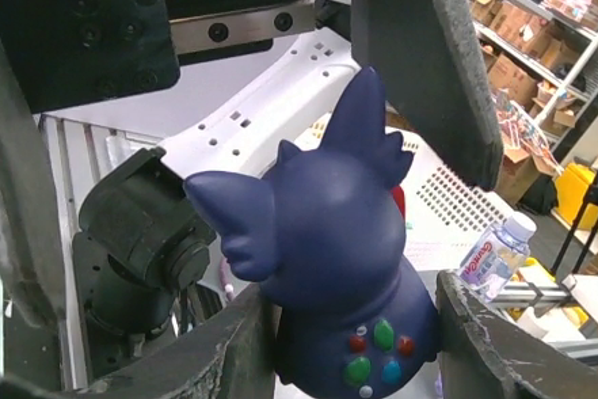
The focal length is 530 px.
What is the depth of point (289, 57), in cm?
44.9
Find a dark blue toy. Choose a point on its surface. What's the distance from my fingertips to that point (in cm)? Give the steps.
Where the fingertips would meet: pixel (358, 281), depth ~ 14.9 cm
Dark blue toy: pixel (313, 231), depth ~ 11.1 cm
Forward = object depth - fingertip depth = 11.1 - 14.9 = -3.8 cm
Right of the fingertips ~ -0.9 cm
Down from the fingertips ~ -1.5 cm
Total distance = sqrt(forward**2 + right**2 + down**2) = sqrt((-3.8)**2 + (-0.9)**2 + (-1.5)**2) = 4.2 cm
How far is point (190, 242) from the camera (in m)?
0.374
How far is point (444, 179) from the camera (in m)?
0.926
